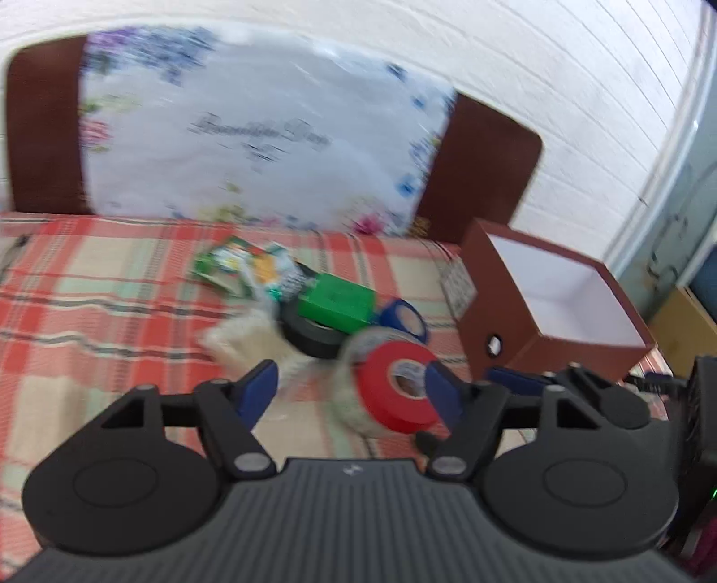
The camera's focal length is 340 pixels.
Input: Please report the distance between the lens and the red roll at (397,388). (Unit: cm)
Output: About 21.5 cm
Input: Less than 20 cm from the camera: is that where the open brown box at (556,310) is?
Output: No
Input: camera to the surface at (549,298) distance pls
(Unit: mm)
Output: About 464 mm
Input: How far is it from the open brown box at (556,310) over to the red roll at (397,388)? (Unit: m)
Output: About 0.390 m
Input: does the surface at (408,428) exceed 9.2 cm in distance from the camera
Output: Yes
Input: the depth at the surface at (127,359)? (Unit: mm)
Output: About 227 mm
